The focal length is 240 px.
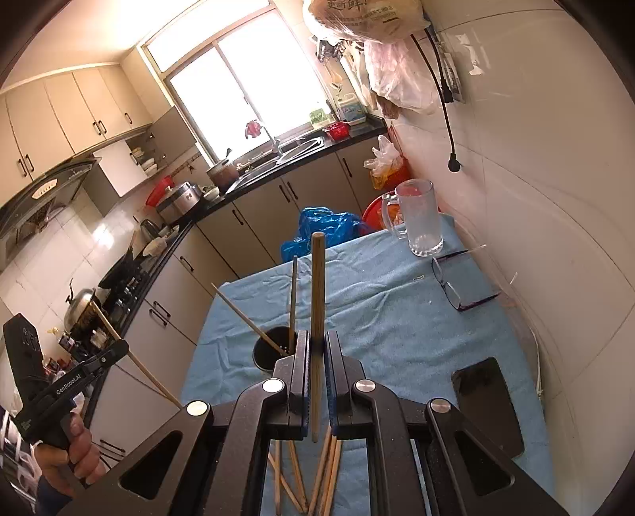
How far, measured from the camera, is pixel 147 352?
94.4 centimetres

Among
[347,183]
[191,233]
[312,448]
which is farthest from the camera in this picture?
[191,233]

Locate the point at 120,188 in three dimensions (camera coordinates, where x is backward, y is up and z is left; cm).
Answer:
(-119.9, 58.9, 131.9)

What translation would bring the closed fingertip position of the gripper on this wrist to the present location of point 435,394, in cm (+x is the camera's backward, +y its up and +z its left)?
(-16.2, -13.8, -17.6)

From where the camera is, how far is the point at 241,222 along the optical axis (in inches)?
63.17

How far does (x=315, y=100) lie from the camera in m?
1.559

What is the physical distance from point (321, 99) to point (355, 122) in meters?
0.383

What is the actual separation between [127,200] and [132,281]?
2.911ft

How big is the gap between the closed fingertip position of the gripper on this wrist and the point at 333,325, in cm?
34.7

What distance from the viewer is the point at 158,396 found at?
89.9 cm

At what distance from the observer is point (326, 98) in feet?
4.980

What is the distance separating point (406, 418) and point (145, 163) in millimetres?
2311

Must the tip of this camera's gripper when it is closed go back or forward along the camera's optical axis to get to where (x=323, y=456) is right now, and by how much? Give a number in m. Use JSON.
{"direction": "forward", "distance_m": 0.155}

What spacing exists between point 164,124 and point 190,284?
4.743 ft

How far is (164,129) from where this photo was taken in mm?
1532

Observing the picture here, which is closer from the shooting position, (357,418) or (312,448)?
(357,418)

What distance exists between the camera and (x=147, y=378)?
88.3cm

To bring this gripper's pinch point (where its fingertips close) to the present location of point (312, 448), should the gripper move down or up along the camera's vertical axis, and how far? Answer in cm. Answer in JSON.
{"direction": "down", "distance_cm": 23.0}

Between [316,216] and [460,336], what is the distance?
2.594 feet

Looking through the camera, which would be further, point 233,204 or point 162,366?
point 233,204

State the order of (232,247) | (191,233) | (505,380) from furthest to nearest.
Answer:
1. (232,247)
2. (191,233)
3. (505,380)

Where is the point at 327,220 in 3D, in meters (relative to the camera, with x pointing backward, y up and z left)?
(-0.926, 0.209, -0.054)

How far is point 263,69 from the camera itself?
1375mm

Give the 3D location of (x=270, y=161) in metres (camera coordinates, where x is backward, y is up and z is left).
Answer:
(-1.656, 0.837, 0.317)

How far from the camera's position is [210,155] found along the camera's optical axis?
182.6cm

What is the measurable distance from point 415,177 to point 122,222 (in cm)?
205.8

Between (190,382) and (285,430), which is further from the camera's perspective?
(190,382)
